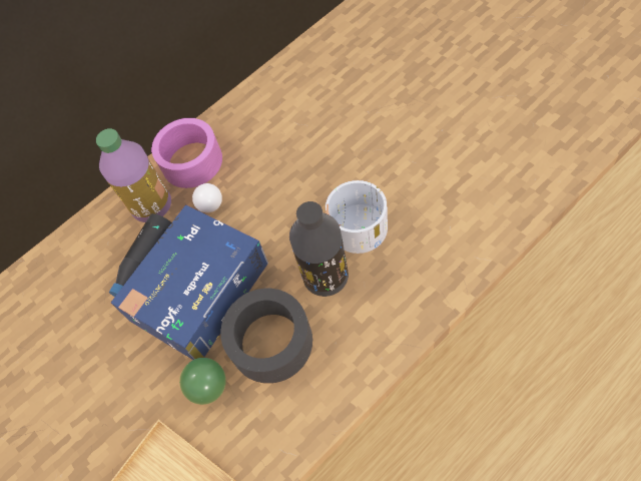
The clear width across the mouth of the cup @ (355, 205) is 2.9 inches.
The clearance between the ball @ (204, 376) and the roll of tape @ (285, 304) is 0.6 inches.
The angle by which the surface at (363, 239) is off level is 90°.
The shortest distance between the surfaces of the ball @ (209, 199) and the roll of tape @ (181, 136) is 0.9 inches.
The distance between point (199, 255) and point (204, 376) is 6.3 inches.
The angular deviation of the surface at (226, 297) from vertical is 1°.
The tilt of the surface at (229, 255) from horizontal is 0°.
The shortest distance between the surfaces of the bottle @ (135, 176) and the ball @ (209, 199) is 1.7 inches.
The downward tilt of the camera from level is 60°.
